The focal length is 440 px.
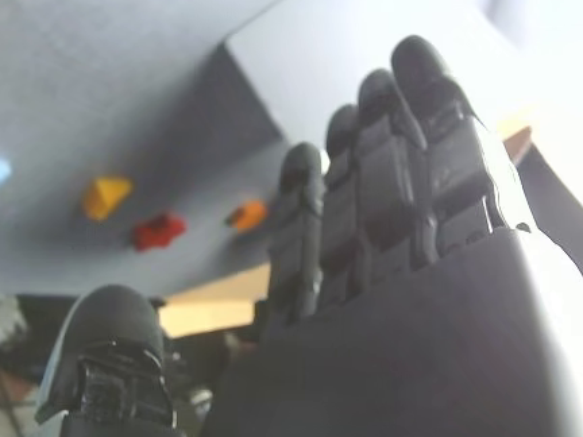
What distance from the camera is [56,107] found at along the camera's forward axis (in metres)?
0.30

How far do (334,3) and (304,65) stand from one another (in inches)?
1.83

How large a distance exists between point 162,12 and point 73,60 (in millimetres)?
60

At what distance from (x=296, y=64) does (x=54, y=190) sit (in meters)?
0.22

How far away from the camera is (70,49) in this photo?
265mm

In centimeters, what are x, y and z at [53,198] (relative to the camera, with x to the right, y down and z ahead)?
(-19.9, -1.6, 38.1)

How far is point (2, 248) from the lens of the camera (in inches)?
15.98

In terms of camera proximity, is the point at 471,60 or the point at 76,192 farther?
the point at 76,192

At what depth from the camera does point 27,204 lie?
369 mm

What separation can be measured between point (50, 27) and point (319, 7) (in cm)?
16.1

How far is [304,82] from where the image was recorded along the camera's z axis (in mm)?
290

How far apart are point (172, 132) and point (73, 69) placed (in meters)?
0.11

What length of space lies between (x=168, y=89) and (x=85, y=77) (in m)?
0.06

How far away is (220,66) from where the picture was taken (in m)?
0.34

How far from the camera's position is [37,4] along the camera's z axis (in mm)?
233

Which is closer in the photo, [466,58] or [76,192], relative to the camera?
[466,58]

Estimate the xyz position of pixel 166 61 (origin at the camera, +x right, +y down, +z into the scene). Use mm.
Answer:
(-85, -107, 309)

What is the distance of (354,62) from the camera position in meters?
0.28

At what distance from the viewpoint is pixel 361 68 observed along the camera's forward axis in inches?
11.09

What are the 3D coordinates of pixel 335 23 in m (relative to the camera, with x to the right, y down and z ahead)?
(0.029, -0.128, 0.293)
